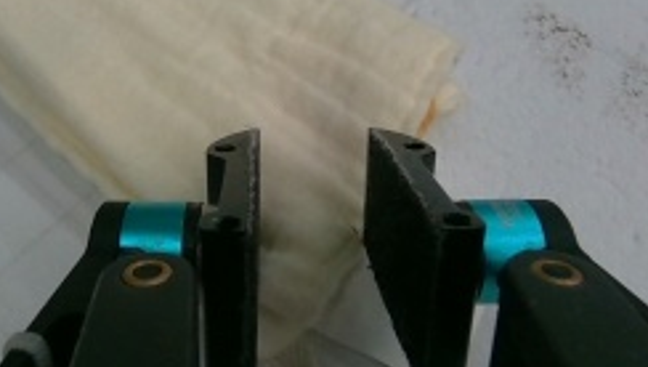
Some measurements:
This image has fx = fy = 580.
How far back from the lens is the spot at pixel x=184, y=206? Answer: 3.2 in
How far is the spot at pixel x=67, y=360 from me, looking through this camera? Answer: 2.5 in
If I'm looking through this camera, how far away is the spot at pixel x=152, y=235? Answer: 3.1 in
